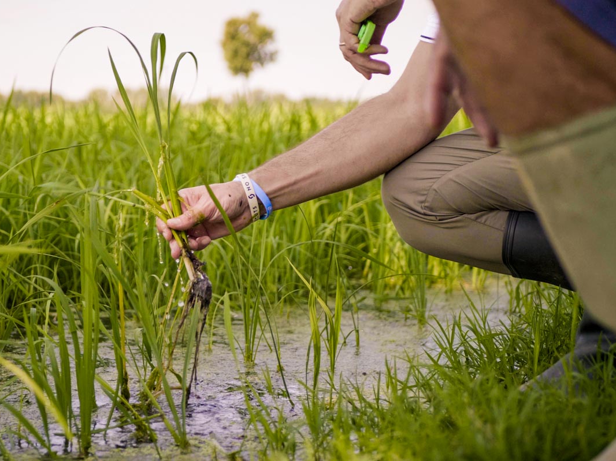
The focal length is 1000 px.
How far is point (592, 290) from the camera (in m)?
0.86
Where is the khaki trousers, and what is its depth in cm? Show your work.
Pixel: (456, 199)
Endpoints: (384, 178), (532, 209)
Apparent size = √((532 - 384)² + (209 - 178)²) = 151 px
Physical size ≈ 20.0 cm
Distance from the camera = focal length · physical size / apparent size = 1000 · 20.0 / 151 = 132.5 cm
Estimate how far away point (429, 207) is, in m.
1.34
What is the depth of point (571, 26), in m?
0.83
